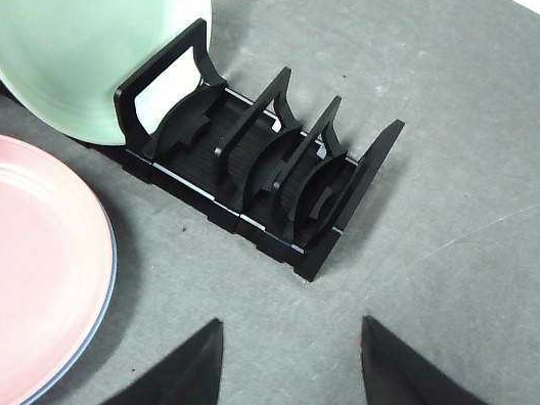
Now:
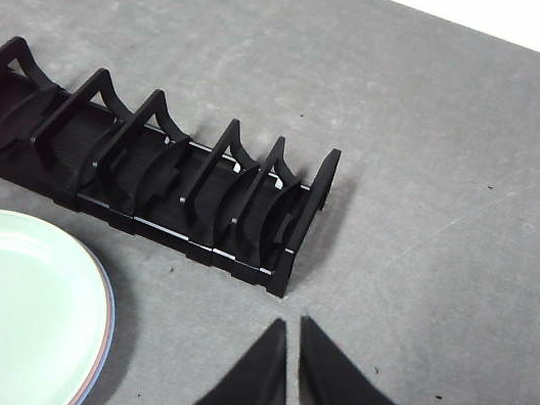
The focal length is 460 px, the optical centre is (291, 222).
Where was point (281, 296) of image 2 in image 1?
[311, 278]
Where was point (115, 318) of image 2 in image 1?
[114, 277]
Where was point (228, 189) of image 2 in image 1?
[264, 150]
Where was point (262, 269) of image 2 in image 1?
[294, 246]
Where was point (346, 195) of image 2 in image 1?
[386, 173]
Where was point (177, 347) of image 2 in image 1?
[183, 319]
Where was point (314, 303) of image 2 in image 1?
[341, 289]
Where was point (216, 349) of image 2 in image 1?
[227, 327]
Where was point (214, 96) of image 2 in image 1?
[249, 40]
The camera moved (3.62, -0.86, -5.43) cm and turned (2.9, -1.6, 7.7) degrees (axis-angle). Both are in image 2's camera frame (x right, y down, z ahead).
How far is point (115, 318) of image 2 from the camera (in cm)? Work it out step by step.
Same point in image 1: (114, 277)
Lens distortion: small
With the camera's turn undone = (114, 277) rotated by (-2.9, 1.6, -7.7) degrees = (138, 322)
Shift in x = 138 - 115 = 23 px
Pixels from centre = 138 - 291 = -153 px
Depth = (focal length * move right - pixels from centre * move ahead) / shift = (460 * 3.62 - (-153) * (-5.43)) / 23 = (1665.2 - 830.79) / 23 = 834.41 / 23 = 36.3 cm
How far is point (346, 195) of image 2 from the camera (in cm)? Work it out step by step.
Same point in image 1: (386, 173)
Lens distortion: small
With the camera's turn undone = (386, 173) rotated by (-2.9, 1.6, -7.7) degrees = (393, 183)
Shift in x = 393 - 346 = 47 px
Pixels from centre = 393 - 291 = 102 px
Depth = (focal length * move right - pixels from centre * move ahead) / shift = (460 * 3.62 - 102 * (-5.43)) / 47 = (1665.2 - (-553.86)) / 47 = 2219.06 / 47 = 47.2 cm
